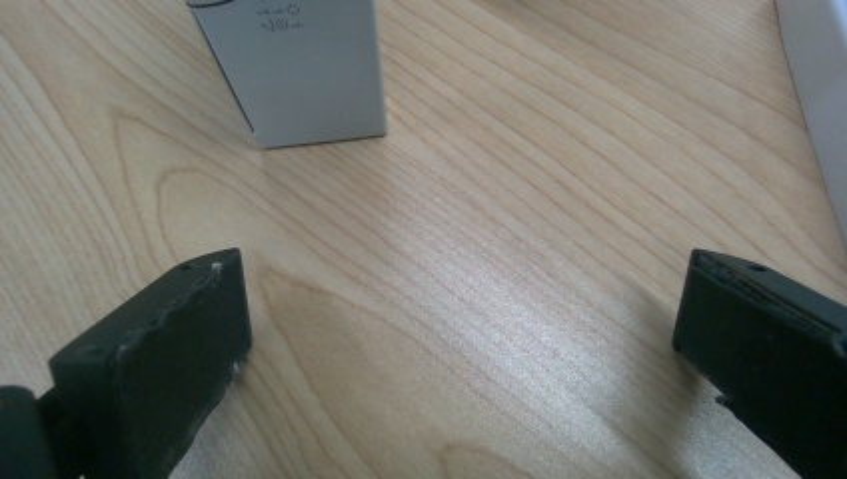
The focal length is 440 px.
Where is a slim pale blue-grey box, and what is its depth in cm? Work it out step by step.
Pixel: (294, 46)
Endpoints: (225, 74), (378, 60)
Apparent span = √((378 − 225)² + (74 − 60)²) = 154 px
Real span ≈ 3.4 cm
Depth = focal length × real span ÷ apparent span = 440 × 3.4 ÷ 154 = 9.7 cm
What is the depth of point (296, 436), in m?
0.089
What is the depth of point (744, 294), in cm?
6.8
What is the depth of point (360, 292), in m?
0.103
